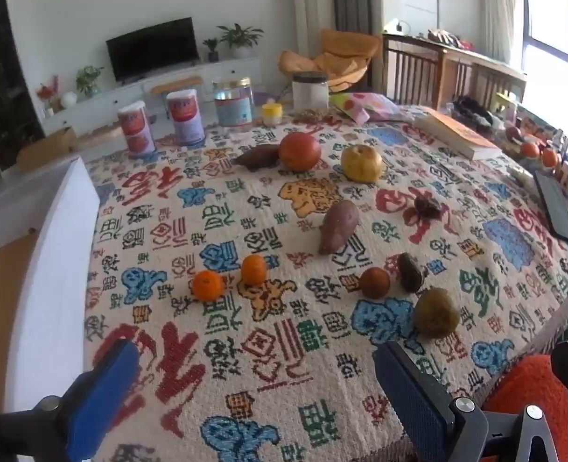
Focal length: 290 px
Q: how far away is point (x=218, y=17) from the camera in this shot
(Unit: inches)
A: 89.8 inches
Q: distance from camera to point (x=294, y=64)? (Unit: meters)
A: 2.018 meters
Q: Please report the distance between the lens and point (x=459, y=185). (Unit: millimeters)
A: 455 millimeters
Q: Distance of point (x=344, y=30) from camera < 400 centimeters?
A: yes
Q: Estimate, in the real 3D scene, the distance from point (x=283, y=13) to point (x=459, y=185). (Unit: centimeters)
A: 299.6 centimeters
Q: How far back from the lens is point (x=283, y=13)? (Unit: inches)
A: 95.8 inches
